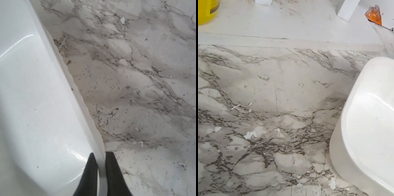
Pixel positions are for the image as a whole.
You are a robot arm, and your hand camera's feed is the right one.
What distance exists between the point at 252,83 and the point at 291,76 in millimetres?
52

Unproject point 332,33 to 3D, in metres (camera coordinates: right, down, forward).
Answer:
(0.063, -0.101, 0.371)

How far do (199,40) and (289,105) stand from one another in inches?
4.62

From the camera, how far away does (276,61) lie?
0.32 meters

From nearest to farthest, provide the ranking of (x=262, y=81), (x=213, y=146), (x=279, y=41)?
(x=213, y=146) → (x=262, y=81) → (x=279, y=41)

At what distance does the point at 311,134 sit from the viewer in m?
0.27

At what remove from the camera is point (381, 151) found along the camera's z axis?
0.27m

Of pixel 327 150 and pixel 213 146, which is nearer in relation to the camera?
pixel 213 146

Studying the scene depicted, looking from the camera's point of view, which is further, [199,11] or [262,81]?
[262,81]

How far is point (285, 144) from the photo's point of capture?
0.25 meters

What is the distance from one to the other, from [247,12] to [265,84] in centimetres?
10.1

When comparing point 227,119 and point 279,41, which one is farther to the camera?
point 279,41

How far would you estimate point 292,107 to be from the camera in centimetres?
28.0

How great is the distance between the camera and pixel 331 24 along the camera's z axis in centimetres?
38.6

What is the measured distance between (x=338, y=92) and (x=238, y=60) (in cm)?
13.6

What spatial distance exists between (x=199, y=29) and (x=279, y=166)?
166mm

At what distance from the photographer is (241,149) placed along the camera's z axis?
0.23 m

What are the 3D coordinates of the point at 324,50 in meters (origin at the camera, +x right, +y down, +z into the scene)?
(0.049, -0.073, 0.365)

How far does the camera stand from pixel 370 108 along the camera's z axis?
304mm

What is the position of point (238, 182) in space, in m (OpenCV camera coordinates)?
(-0.049, 0.072, 0.215)

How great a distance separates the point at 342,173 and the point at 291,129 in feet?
0.25

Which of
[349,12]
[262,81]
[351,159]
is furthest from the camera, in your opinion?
[349,12]

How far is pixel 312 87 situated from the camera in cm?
31.0
